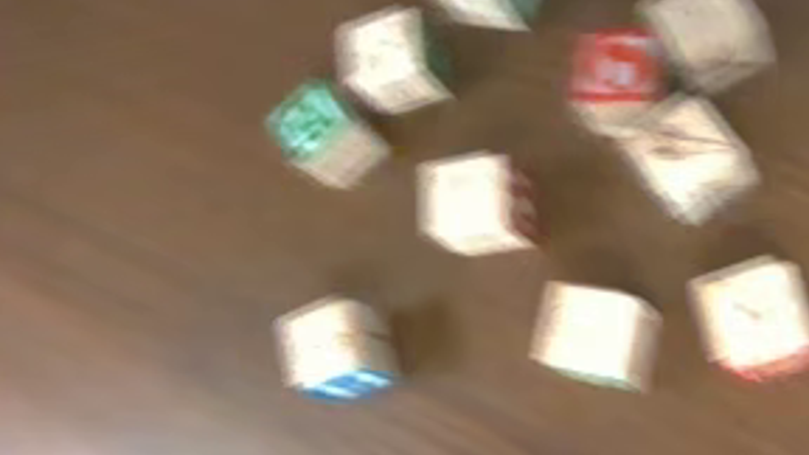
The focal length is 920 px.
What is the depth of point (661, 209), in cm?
36.1
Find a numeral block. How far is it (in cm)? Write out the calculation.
Position in the image: (754, 310)
Endpoints: (740, 266), (771, 377)
Apparent size = √((771 − 740)² + (377 − 266)²) = 115 px
True size ≈ 3.9 cm
Distance = focal length × true size / apparent size = 920 × 3.9 / 115 = 31.2 cm
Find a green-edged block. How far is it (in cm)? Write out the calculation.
Position in the image: (310, 116)
Endpoints: (279, 144), (336, 99)
Apparent size = √((336 − 279)² + (144 − 99)²) = 73 px
True size ≈ 3.3 cm
Distance = focal length × true size / apparent size = 920 × 3.3 / 73 = 41.6 cm
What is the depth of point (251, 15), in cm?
46.2
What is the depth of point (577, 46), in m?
0.39
